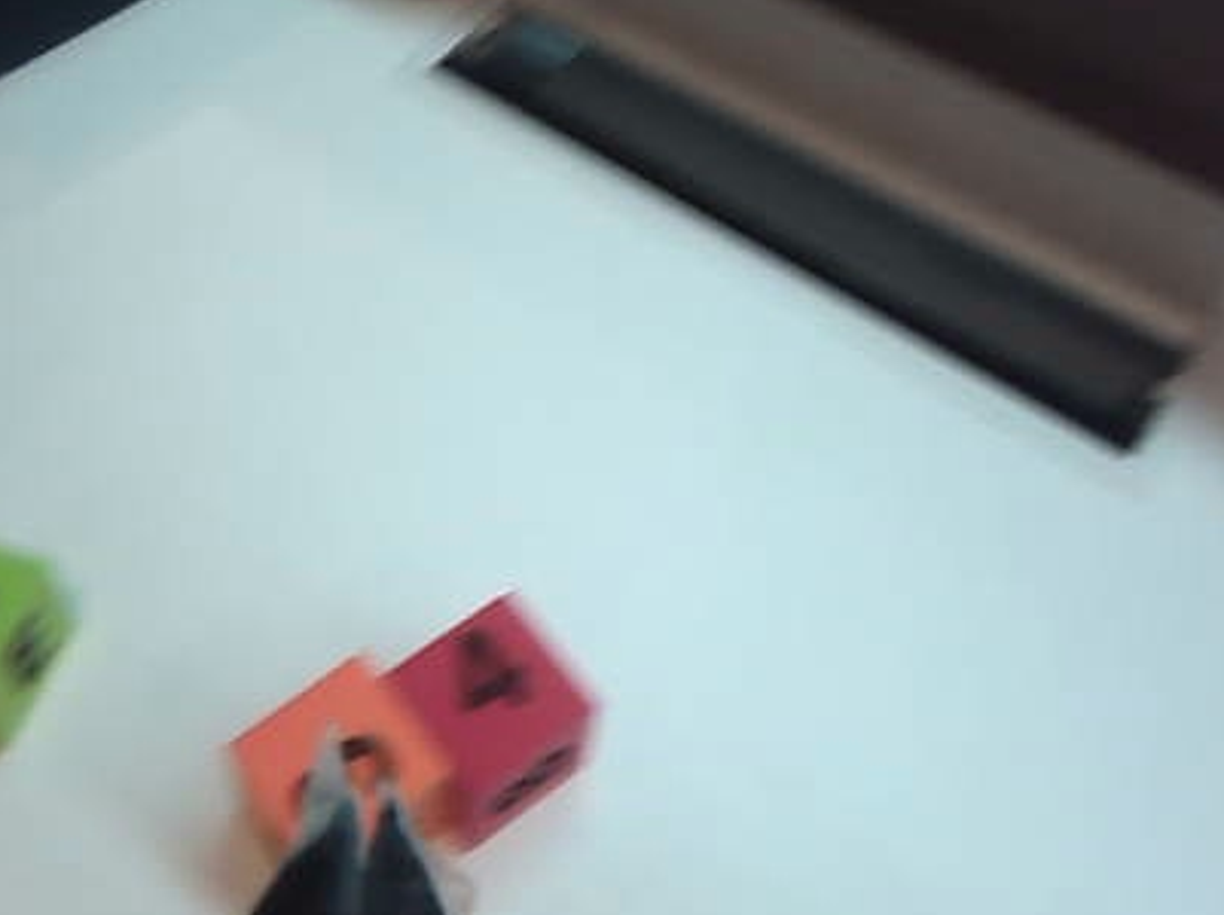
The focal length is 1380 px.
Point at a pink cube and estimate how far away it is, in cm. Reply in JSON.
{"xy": [505, 706], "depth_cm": 44.6}
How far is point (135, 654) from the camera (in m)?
0.51
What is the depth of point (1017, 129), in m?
0.62
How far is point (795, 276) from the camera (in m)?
0.63
